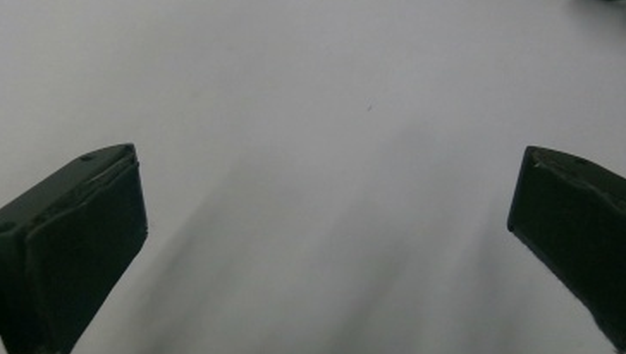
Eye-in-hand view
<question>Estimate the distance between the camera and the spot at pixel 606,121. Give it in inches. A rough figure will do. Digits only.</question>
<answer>6</answer>
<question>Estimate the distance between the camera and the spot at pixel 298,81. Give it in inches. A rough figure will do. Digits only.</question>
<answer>6</answer>
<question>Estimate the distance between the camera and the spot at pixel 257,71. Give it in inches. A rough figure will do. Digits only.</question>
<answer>6</answer>
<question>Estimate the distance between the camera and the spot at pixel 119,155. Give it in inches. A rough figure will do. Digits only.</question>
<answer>3</answer>
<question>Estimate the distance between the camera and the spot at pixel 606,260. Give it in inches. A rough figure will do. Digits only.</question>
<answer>3</answer>
